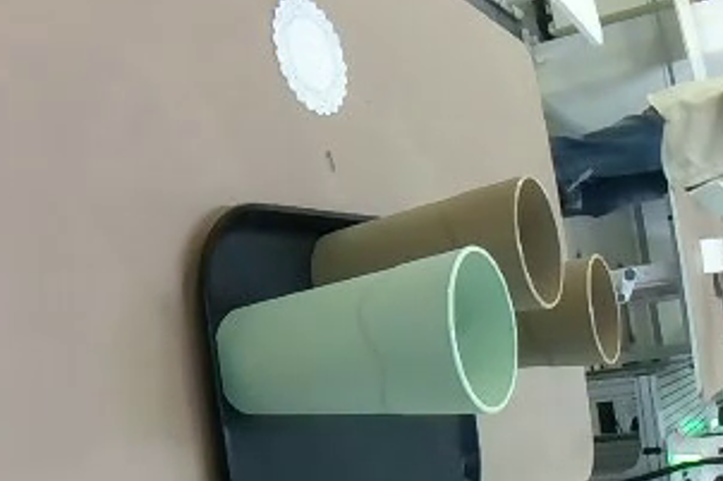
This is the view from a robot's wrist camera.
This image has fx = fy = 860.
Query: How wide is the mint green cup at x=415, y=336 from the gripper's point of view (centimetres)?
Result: Close to 7 cm.
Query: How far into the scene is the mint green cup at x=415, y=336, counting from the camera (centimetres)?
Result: 42 cm, roughly.
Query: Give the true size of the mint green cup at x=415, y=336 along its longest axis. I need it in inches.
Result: Around 7 in long.
